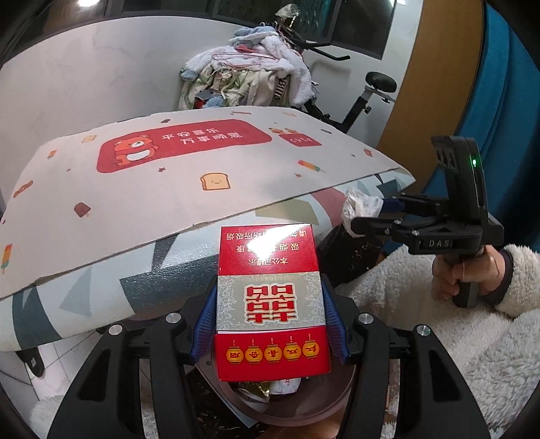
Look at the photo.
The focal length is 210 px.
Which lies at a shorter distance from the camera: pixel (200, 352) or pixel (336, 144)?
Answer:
pixel (200, 352)
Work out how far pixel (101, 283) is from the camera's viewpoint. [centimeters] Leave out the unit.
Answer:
14.7
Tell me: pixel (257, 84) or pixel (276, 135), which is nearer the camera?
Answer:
pixel (276, 135)
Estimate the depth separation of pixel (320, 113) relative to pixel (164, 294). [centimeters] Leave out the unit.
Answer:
89.3
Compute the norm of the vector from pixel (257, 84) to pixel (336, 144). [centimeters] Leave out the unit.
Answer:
56.8
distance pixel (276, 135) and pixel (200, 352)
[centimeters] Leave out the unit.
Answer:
48.6
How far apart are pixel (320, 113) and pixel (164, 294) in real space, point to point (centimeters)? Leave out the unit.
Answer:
120.7
